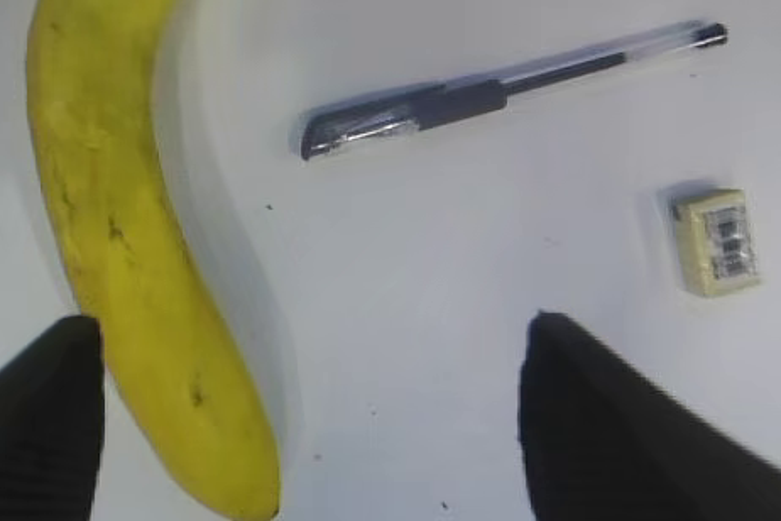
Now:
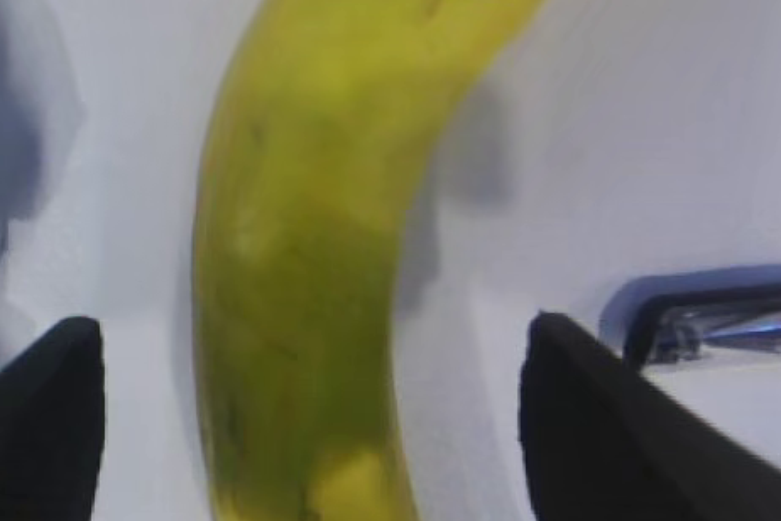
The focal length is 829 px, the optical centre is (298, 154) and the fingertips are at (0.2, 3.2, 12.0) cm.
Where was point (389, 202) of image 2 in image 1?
[139, 61]
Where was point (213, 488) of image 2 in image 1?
[58, 238]
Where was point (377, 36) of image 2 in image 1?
out of view
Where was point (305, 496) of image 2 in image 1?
[111, 222]
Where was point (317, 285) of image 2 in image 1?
[104, 108]
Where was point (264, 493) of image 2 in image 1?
[88, 227]
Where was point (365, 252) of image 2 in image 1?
[130, 89]
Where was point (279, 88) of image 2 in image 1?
[64, 4]
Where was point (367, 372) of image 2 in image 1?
[139, 153]
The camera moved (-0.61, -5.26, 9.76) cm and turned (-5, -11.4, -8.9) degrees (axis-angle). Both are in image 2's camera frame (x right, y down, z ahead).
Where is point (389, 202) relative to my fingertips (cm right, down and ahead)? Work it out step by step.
Match in image 1: (139, 61)
Lens distortion: small
Corrected for the turn = (139, 61) rotated by (5, 11.4, 8.9) degrees = (326, -22)
Disparity in y = -22 - 202 = -224 px
Pixels from centre = -22 - 154 = -176 px
Depth = (focal length * move down - pixels from centre * move ahead) / disparity = (829 * (-5.26) - (-176) * 9.76) / (-224) = (-4360.54 - (-1717.76)) / (-224) = -2642.78 / (-224) = 11.8 cm
Right of the camera = (x - centre x) * depth / focal length = (389 - 298) * 11.8 / 829 = 1.3 cm
Down from the camera = (y - centre y) * depth / focal length = (202 - 154) * 11.8 / 829 = 0.7 cm
Offset = (right, down, depth) - fingertips = (1.3, 0.7, 11.8) - (0.2, 3.2, 12.0) = (1.1, -2.5, -0.2) cm
If I closed now, would that point be between the fingertips? no
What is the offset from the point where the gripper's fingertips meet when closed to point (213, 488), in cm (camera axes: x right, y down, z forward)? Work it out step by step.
Match in image 1: (58, 238)
Lens distortion: small
Corrected for the turn = (58, 238) rotated by (5, 11.4, 8.9) degrees = (225, 140)
Disparity in y = 140 - 488 = -348 px
Pixels from centre = 140 - 154 = -14 px
Depth = (focal length * move down - pixels from centre * move ahead) / disparity = (829 * (-5.26) - (-14) * 9.76) / (-348) = (-4360.54 - (-136.64)) / (-348) = -4223.9 / (-348) = 12.1 cm
Right of the camera = (x - centre x) * depth / focal length = (213 - 298) * 12.1 / 829 = -1.2 cm
Down from the camera = (y - centre y) * depth / focal length = (488 - 154) * 12.1 / 829 = 4.9 cm
Offset = (right, down, depth) - fingertips = (-1.2, 4.9, 12.1) - (0.2, 3.2, 12.0) = (-1.4, 1.7, 0.1) cm
If I closed now, would that point be between the fingertips? maybe
